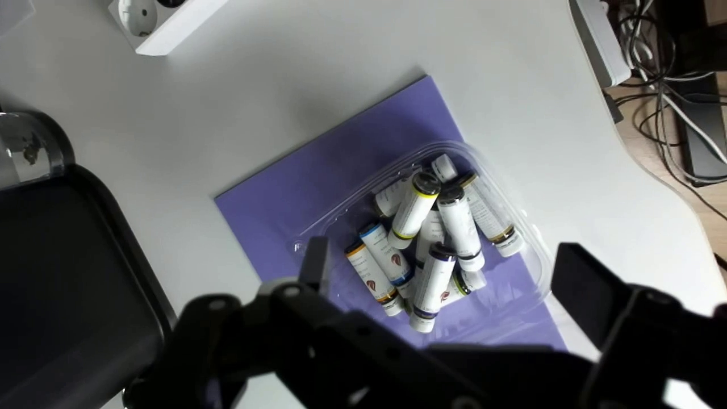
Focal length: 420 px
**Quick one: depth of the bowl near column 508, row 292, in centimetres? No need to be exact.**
38 cm.

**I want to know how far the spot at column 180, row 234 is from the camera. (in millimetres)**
469 mm.

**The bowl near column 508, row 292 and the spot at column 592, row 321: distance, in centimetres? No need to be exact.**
26 cm.

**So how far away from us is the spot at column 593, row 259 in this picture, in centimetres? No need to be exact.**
14 cm.

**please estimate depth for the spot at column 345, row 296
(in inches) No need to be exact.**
17 in.

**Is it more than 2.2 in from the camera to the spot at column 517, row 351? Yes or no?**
Yes.

